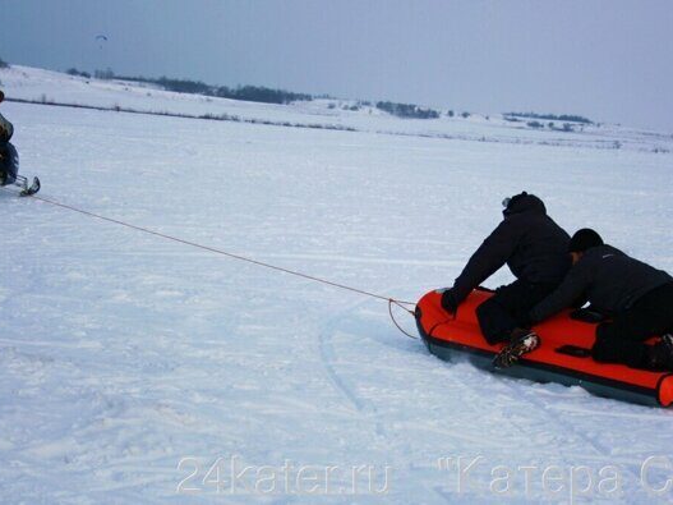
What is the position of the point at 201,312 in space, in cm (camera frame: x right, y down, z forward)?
(-116, 52, 689)

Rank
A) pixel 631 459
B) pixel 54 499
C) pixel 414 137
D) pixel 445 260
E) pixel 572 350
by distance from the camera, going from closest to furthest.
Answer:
1. pixel 54 499
2. pixel 631 459
3. pixel 572 350
4. pixel 445 260
5. pixel 414 137

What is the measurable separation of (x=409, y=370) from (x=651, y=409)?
63.9 inches

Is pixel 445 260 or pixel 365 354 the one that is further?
pixel 445 260

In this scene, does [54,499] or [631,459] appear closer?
[54,499]

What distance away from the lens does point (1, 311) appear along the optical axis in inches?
252

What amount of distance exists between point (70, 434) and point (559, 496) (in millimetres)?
2310

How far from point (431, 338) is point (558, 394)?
3.70 feet

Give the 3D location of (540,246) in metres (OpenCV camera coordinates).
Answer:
(1.45, -0.05, 5.62)

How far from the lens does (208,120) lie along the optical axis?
47.2m

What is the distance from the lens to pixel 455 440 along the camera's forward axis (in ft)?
13.9

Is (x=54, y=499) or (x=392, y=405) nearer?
(x=54, y=499)

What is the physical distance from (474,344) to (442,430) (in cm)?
135

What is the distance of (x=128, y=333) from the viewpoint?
6029 mm

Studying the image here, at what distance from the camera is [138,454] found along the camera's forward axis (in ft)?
12.2

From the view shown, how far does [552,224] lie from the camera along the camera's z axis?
228 inches

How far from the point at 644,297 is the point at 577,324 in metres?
0.54

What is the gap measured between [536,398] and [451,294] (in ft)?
3.80

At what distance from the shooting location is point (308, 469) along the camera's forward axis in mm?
3731

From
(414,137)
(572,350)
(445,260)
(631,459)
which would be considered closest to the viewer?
(631,459)

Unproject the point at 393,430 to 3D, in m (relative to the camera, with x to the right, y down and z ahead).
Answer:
(0.31, 0.97, 4.33)

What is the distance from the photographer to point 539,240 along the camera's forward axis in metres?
5.63

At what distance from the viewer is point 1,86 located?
3029 inches
